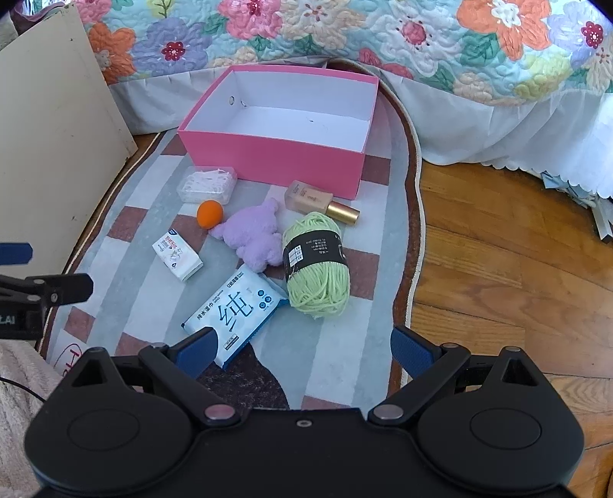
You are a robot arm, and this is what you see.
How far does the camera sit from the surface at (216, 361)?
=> 0.321 m
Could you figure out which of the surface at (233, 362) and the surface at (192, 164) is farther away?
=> The surface at (192, 164)
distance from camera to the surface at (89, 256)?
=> 0.402 m
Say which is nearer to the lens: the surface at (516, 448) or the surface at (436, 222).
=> The surface at (516, 448)
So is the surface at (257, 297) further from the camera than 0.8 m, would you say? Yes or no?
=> No
